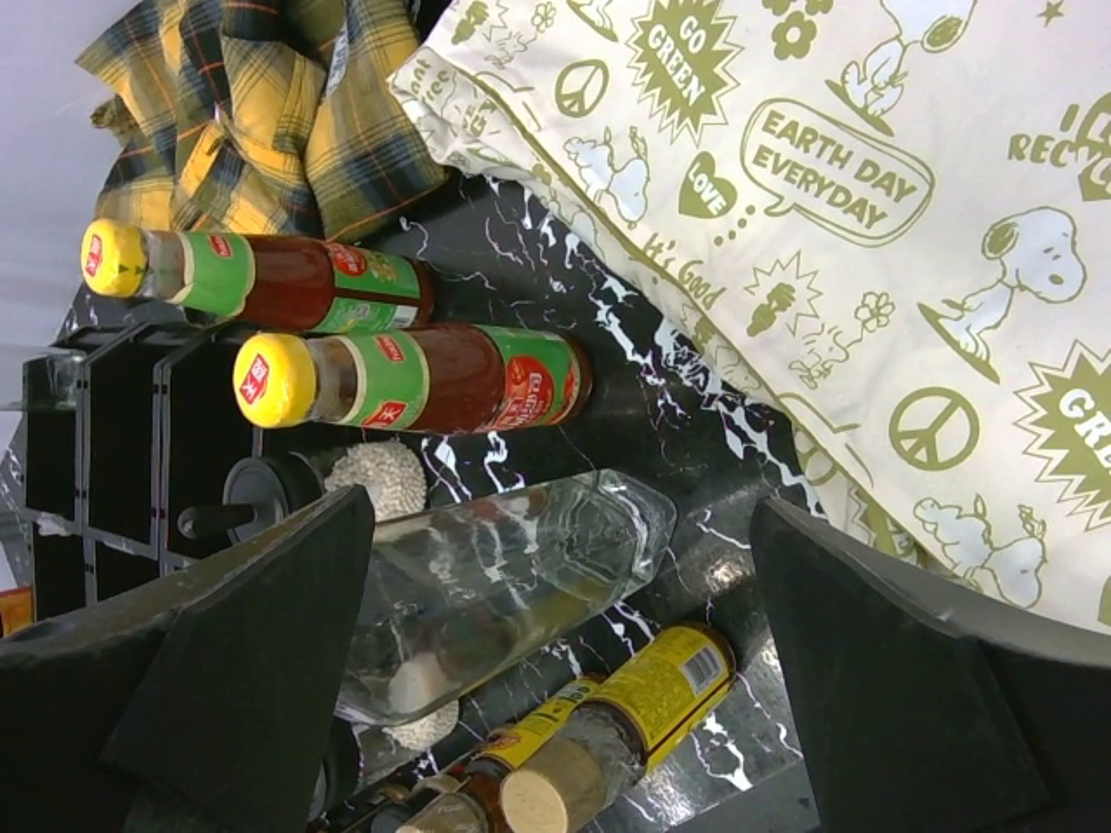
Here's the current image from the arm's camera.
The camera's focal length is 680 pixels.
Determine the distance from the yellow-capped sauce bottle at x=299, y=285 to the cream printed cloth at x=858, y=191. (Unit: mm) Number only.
271
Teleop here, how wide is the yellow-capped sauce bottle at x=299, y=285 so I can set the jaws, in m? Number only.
0.045
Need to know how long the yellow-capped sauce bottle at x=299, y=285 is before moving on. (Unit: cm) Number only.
18.7
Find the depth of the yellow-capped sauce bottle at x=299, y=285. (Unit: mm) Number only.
356
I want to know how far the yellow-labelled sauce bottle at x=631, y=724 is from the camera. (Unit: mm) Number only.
264
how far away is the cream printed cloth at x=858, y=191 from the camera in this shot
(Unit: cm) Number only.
26.0
